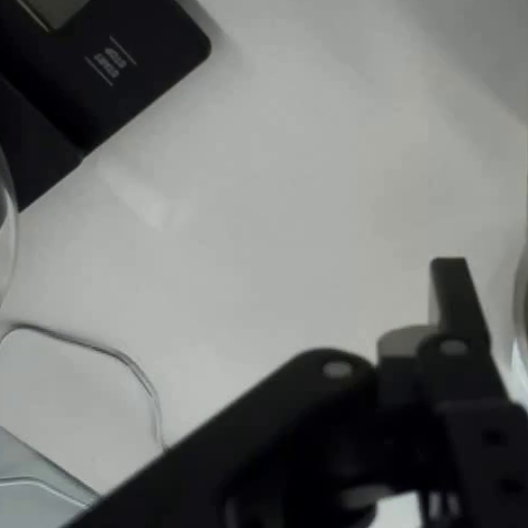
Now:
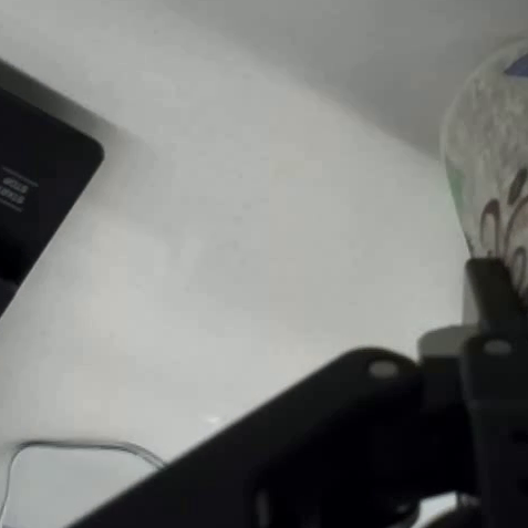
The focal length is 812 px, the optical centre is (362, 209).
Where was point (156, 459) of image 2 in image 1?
[145, 380]
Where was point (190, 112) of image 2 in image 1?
[296, 34]
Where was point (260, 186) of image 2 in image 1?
[336, 125]
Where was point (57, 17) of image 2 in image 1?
out of view
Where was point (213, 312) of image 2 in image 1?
[249, 239]
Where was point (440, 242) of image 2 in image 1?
[485, 226]
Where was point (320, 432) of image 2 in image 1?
on the gripper
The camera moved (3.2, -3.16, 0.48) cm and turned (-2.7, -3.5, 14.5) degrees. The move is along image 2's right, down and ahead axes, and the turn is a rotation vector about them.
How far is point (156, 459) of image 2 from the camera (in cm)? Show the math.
Same point in image 1: (145, 380)
Lens distortion: small
Corrected for the turn = (145, 380) rotated by (2.7, 3.5, -14.5) degrees = (242, 380)
Disparity in x = 242 - 156 = 86 px
Pixels from centre = 242 - 362 = -120 px
Depth = (focal length × move right - pixels from centre × move ahead) / disparity = (812 × 3.2 - (-120) × 0.48) / 86 = (2598.4 - (-57.6)) / 86 = 2656 / 86 = 30.9 cm
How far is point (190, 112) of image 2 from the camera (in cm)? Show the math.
Same point in image 1: (296, 34)
Lens distortion: small
Corrected for the turn = (296, 34) rotated by (2.7, 3.5, -14.5) degrees = (298, 11)
Disparity in x = 298 - 190 = 108 px
Pixels from centre = 298 - 362 = -64 px
Depth = (focal length × move right - pixels from centre × move ahead) / disparity = (812 × 3.2 - (-64) × 0.48) / 108 = (2598.4 - (-30.72)) / 108 = 2629.12 / 108 = 24.3 cm
